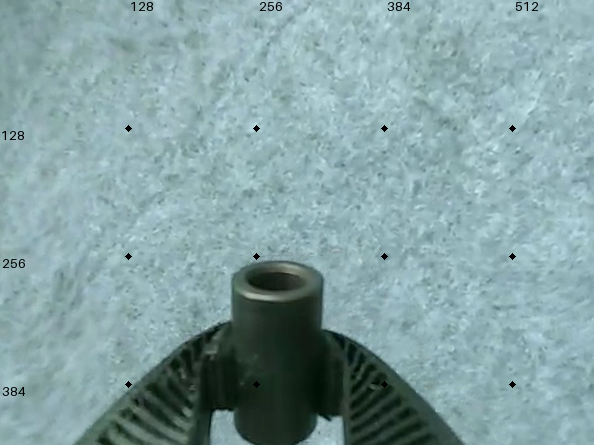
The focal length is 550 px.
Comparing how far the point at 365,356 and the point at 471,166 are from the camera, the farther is the point at 471,166.
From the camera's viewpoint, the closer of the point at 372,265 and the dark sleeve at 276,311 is the dark sleeve at 276,311.
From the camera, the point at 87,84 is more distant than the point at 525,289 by 4.5cm.
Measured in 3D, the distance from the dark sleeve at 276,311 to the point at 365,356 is 2.3cm.
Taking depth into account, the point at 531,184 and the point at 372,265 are 5.5cm apart.
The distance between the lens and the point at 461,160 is 17.6cm.
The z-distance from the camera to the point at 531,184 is 17.1cm.
